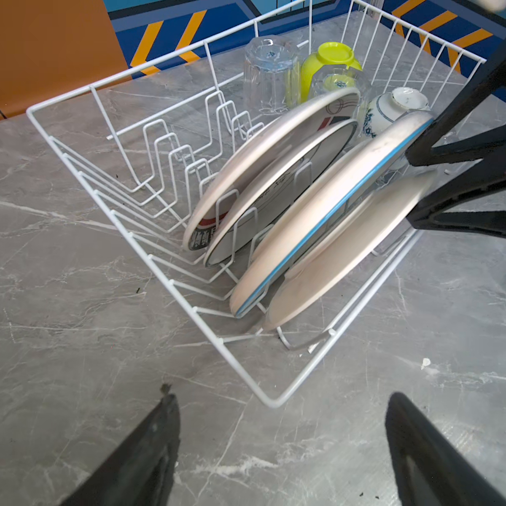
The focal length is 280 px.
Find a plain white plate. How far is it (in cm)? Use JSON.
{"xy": [330, 108], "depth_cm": 21.1}
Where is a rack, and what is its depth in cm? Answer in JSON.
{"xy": [148, 206], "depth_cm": 36.2}
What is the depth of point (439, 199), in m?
0.153
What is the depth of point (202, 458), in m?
0.240
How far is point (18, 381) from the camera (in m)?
0.258
